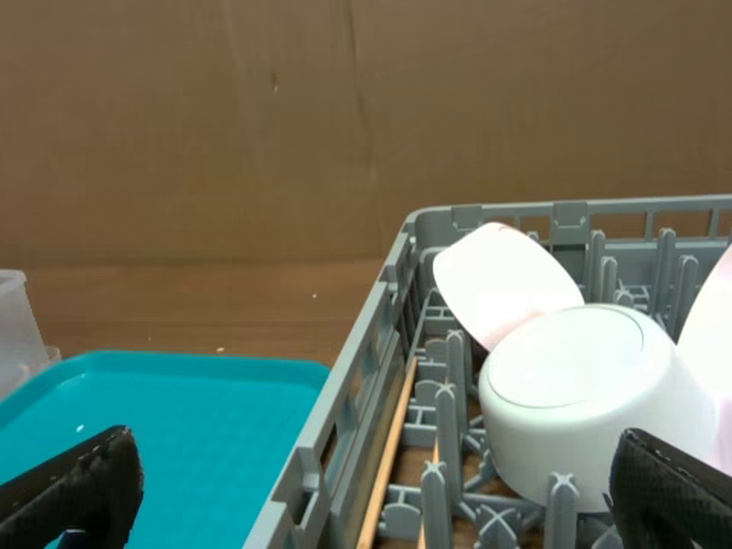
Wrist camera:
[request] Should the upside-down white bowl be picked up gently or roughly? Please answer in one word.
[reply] Gently
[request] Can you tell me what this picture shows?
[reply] A gray plastic dish rack holding white dishes and wooden sticks stands beside a teal tray on a brown surface, with dark gripper fingers at the bottom edges.
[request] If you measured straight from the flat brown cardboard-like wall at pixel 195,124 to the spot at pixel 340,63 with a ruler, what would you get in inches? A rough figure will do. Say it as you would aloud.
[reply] Eight inches
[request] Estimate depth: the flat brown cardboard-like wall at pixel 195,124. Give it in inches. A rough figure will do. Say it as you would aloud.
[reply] Twenty-four inches
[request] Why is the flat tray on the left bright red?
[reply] It's actually teal blue.
